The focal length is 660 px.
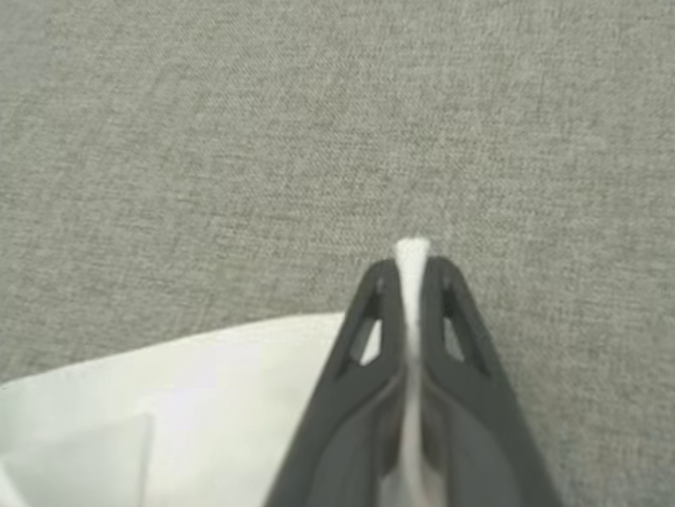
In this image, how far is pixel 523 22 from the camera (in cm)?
14.8

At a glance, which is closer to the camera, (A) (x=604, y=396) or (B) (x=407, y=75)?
(A) (x=604, y=396)

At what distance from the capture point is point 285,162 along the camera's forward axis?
0.476 feet

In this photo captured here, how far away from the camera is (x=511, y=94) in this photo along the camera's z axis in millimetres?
138

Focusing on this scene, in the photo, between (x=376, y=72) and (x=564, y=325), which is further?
(x=376, y=72)

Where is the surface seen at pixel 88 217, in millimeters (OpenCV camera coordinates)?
(-55, -8, 152)

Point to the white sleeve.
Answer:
(120, 495)

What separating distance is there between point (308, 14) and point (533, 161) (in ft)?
0.24

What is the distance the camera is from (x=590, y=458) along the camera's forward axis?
0.10 meters

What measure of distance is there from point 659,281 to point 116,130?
12.6 centimetres

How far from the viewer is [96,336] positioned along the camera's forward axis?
137 millimetres

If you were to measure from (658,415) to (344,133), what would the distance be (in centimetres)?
8.3

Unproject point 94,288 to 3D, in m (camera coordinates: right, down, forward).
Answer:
(-0.050, 0.007, 0.142)

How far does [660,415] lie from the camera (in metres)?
0.10

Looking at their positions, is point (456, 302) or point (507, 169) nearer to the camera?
point (456, 302)

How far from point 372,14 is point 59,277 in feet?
0.31

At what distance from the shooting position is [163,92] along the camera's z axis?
16.6 centimetres

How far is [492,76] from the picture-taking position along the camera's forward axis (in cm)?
14.2
